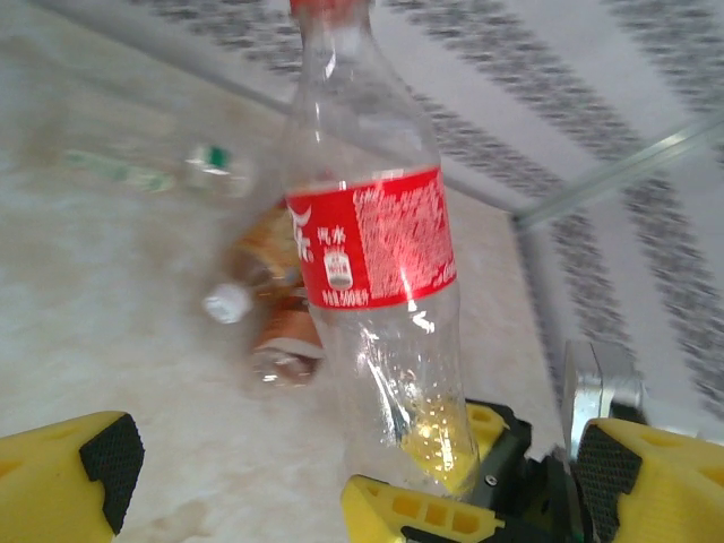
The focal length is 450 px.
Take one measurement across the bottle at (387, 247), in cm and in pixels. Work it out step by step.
Real size ≈ 5.8 cm
Edge pixels: (301, 260), (449, 239)
Size in pixels = sqrt((449 - 301)^2 + (260 - 239)^2) = 149 px
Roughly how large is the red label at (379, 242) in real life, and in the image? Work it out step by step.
Real size ≈ 5.9 cm
Edge pixels: (300, 258), (448, 230)
Size in pixels = sqrt((448 - 300)^2 + (258 - 230)^2) = 151 px
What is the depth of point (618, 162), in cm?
74.0
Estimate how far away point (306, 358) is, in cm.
36.1
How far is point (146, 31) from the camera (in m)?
0.43
